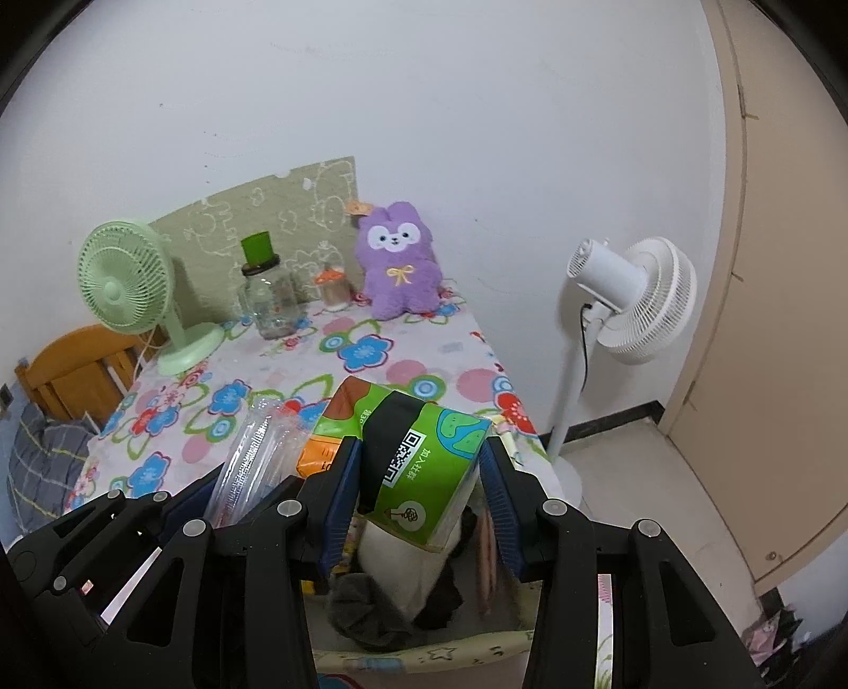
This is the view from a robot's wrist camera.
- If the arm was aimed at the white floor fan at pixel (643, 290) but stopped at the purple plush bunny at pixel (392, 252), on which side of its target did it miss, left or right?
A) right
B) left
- B) left
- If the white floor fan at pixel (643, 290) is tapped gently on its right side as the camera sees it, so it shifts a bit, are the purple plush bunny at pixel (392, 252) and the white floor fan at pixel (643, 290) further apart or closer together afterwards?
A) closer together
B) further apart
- A) closer together
